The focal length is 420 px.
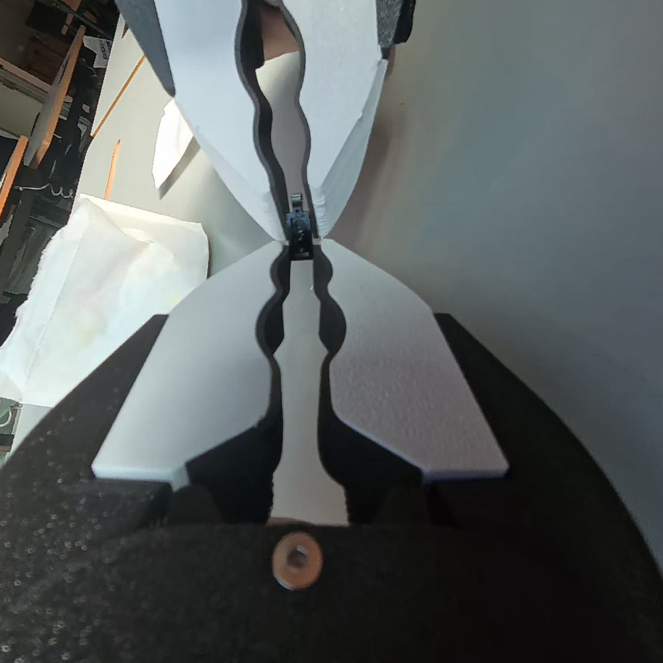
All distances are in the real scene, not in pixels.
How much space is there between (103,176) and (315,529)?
2.091ft

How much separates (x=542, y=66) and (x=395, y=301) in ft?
0.354

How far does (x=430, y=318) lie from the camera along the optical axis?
0.316ft

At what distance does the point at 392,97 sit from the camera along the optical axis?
18.3 centimetres

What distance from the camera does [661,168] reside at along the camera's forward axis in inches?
4.34

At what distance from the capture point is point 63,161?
210.0 centimetres

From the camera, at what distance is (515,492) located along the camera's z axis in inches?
2.64

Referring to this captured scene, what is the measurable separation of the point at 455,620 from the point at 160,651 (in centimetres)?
3.1

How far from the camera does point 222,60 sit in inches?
4.34

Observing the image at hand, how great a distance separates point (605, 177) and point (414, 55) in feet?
0.366

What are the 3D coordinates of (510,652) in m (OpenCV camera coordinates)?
(0.018, 0.032, 0.050)

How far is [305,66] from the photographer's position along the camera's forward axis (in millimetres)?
110

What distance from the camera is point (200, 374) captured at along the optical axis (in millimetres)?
80

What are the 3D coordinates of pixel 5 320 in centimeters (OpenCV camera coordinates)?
(-174.5, -7.8, 210.2)

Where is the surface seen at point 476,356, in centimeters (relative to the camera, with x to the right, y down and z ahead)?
(2.8, 0.3, 8.8)

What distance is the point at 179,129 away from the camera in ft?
1.104
